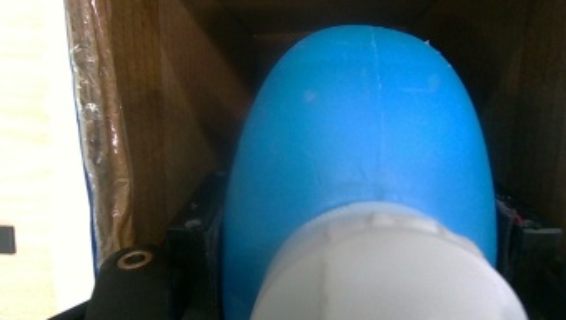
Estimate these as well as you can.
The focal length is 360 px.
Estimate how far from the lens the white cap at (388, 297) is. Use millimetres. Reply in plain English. In camera coordinates, the white cap at (388, 297) has a depth of 50 millimetres.
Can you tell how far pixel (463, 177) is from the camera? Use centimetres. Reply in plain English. The camera sees pixel (463, 177) at a depth of 7 centimetres.
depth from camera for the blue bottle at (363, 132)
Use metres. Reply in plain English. The blue bottle at (363, 132) lies at roughly 0.07 metres from the camera.
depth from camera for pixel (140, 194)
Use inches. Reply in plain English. From the lens, pixel (140, 194) is about 3 inches away.
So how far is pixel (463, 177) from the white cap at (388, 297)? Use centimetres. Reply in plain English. In the real scene, pixel (463, 177) and the white cap at (388, 297) are separated by 4 centimetres, point to point.
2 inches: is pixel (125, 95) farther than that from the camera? Yes
